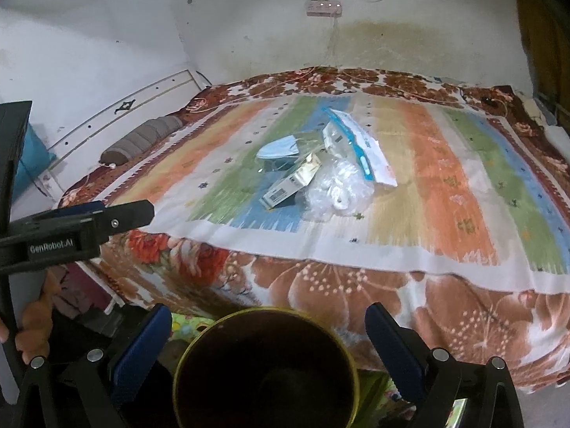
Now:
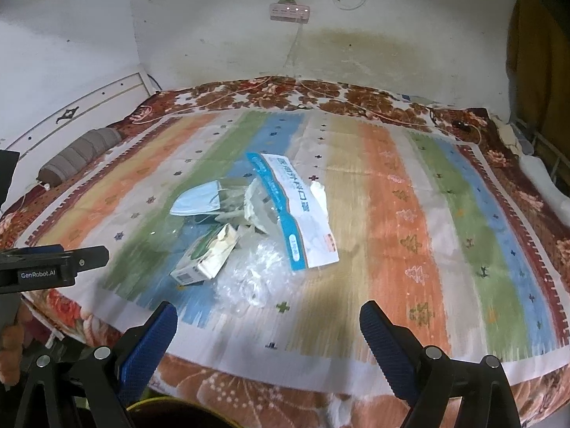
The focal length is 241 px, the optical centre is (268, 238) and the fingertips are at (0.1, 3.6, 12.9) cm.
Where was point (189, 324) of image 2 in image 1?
[282, 231]
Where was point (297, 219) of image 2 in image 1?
[364, 149]
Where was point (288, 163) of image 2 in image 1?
[350, 116]
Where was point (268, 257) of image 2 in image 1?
[347, 169]
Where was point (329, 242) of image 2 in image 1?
[388, 171]
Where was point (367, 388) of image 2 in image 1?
[436, 269]
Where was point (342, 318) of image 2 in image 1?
[406, 222]
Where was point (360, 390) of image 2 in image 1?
[431, 270]
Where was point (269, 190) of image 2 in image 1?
[341, 129]
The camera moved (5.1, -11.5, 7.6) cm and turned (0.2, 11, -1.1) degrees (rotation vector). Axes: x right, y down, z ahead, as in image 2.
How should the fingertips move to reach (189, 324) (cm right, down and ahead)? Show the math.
Same point in image 1: (282, 231)
Lens distortion: too large to triangulate
Depth by eye: about 27.4 cm
Right of the camera: about -9.8 cm
Down from the camera: about 10.7 cm
Offset = (right, down, depth) - fingertips = (-9.8, 10.7, 27.4) - (0.1, 3.6, 12.9) = (-9.9, 7.1, 14.5) cm
Is that point where the fingertips would close? no
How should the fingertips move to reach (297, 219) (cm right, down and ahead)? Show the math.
Same point in image 1: (364, 149)
Lens distortion: too large to triangulate
Depth by eye: about 29.1 cm
Right of the camera = (x - centre x) * depth / focal length = (297 - 268) * 29.1 / 241 = 3.5 cm
Down from the camera = (y - centre y) * depth / focal length = (219 - 238) * 29.1 / 241 = -2.3 cm
Offset = (right, down, depth) - fingertips = (3.5, -2.3, 29.1) - (0.1, 3.6, 12.9) = (3.4, -5.9, 16.2) cm
Is that point where the fingertips would close? no
